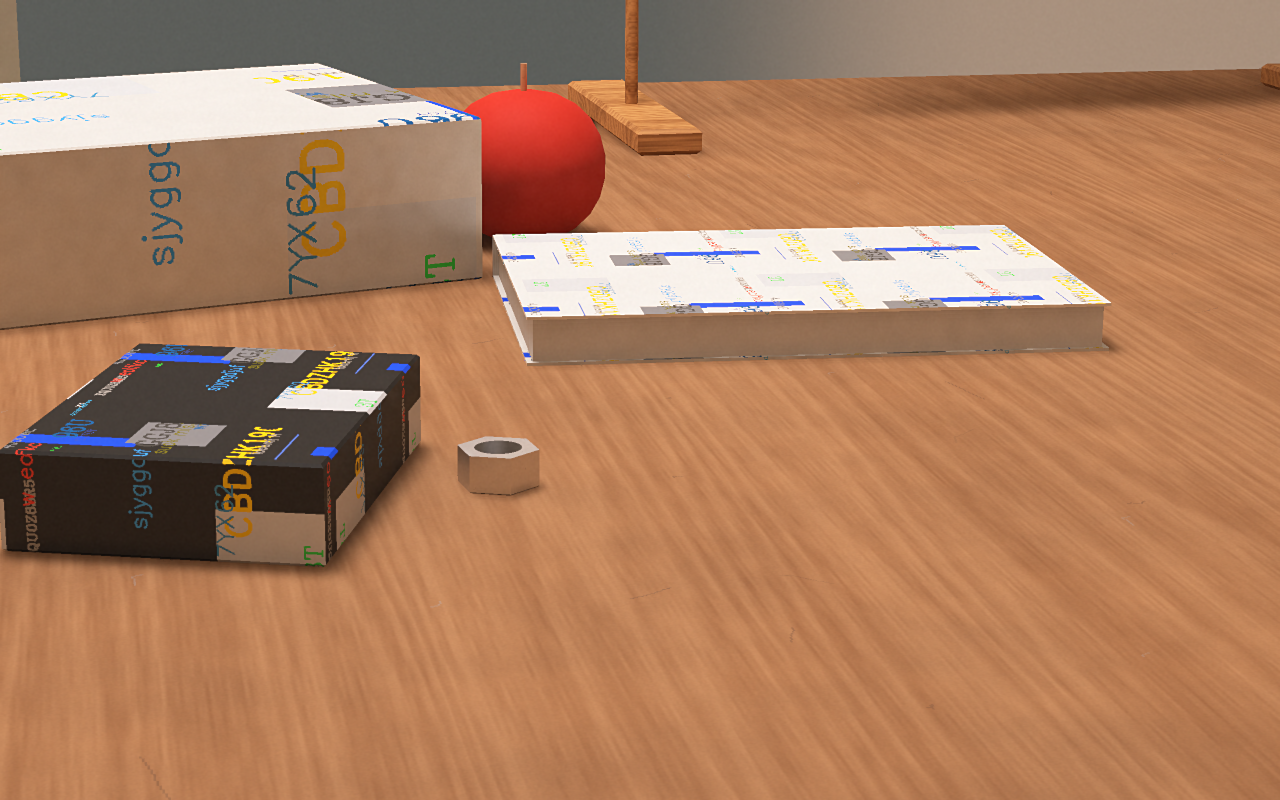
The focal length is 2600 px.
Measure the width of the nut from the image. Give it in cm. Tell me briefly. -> 2 centimeters, roughly.
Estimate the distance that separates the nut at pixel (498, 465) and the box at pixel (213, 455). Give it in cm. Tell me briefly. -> Approximately 9 centimeters.
